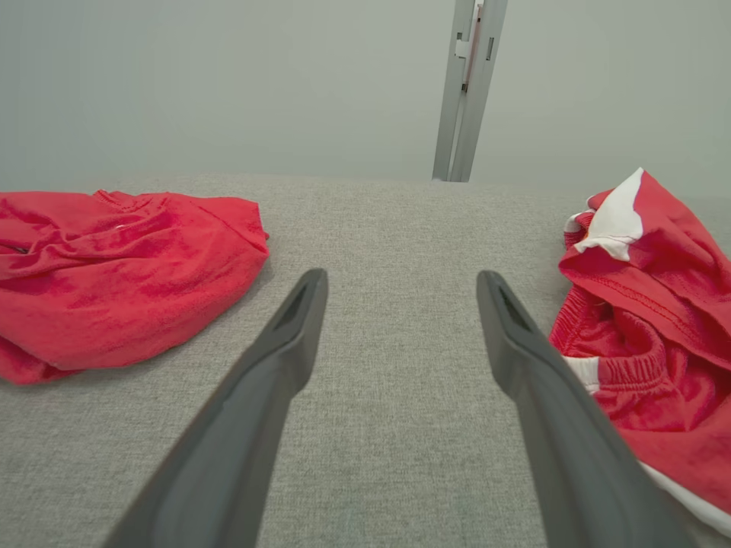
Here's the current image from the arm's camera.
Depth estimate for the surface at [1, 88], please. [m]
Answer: 0.636 m, roughly.
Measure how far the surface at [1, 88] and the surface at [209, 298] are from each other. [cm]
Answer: It comes to 75.7 cm.
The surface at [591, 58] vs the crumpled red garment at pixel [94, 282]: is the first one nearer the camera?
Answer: No
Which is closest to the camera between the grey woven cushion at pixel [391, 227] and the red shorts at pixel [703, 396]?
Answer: The nearer one is the red shorts.
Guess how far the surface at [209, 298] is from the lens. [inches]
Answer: It's roughly 8.8 in from the lens.
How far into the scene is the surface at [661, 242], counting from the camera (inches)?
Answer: That's 8.8 in.
